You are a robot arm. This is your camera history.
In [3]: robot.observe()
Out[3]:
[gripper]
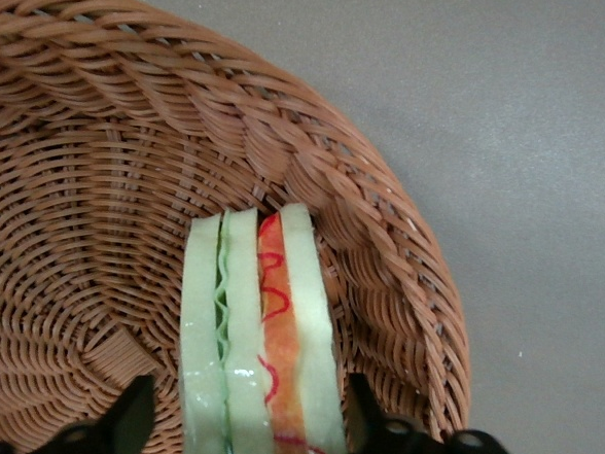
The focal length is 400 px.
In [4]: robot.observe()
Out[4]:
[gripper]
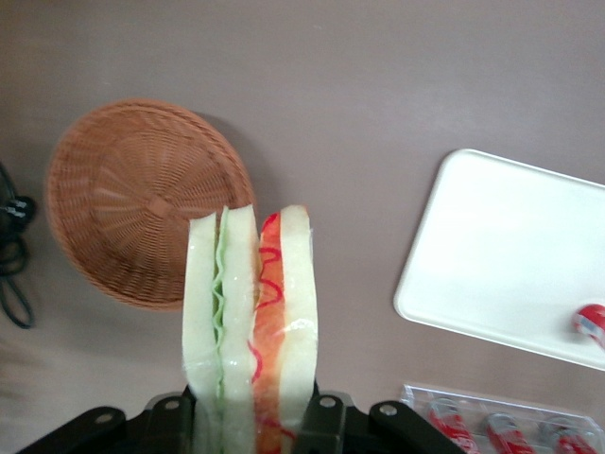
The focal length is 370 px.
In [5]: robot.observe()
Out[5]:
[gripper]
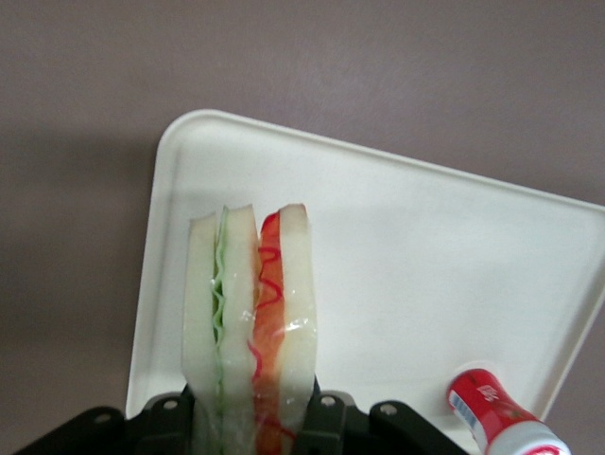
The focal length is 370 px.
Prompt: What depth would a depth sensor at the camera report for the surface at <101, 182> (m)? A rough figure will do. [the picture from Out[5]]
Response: Roughly 0.25 m.

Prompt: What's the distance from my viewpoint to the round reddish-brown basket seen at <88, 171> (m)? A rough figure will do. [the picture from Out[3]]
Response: The depth is 0.17 m.

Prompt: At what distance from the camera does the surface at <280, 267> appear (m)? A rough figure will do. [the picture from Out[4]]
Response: Roughly 0.13 m.

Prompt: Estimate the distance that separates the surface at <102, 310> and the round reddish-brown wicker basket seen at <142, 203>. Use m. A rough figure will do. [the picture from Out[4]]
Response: Best guess: 0.21 m.

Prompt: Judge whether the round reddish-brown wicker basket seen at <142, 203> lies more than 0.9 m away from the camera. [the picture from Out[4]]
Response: No.

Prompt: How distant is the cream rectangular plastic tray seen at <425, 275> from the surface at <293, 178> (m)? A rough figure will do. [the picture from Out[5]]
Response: Around 0.14 m, point to point.

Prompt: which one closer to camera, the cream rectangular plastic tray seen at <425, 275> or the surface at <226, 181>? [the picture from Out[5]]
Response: Going with the surface at <226, 181>.

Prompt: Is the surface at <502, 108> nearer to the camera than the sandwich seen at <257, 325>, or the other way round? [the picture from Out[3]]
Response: The sandwich seen at <257, 325>, I think.

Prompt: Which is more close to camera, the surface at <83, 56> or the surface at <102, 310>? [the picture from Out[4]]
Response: The surface at <83, 56>, I think.

